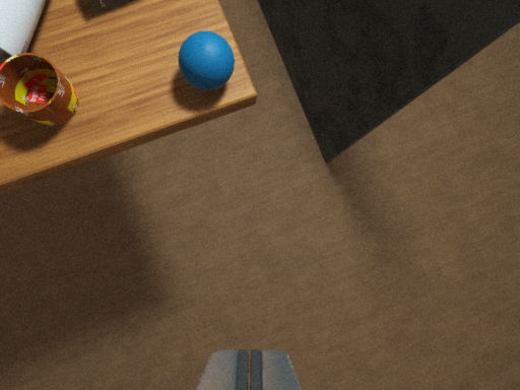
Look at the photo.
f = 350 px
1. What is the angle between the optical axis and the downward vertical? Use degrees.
8
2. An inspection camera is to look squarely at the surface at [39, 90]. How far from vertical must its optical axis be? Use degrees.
1
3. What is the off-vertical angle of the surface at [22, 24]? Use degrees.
5
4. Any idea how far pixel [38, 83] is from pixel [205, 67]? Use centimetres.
16.9
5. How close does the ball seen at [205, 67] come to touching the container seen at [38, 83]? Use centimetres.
10.0
